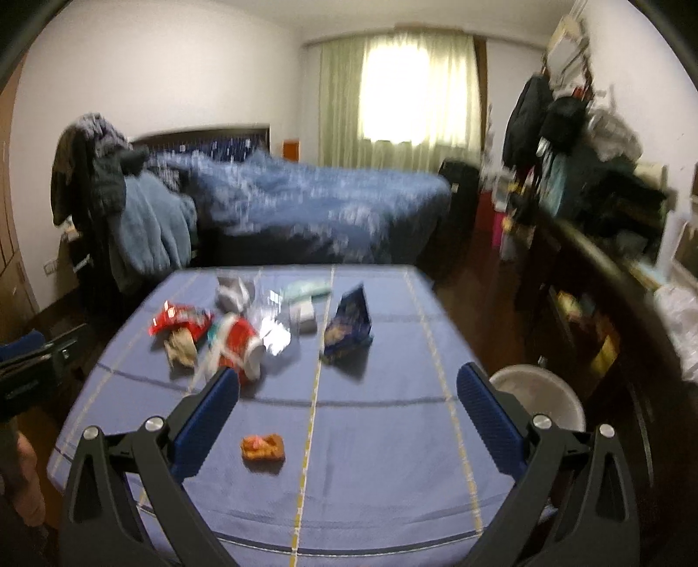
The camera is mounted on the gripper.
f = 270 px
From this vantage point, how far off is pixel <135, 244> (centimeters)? 57.3
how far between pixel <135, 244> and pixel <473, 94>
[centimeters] 329.2
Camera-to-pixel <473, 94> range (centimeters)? 218.3
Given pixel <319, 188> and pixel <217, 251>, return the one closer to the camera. pixel <217, 251>
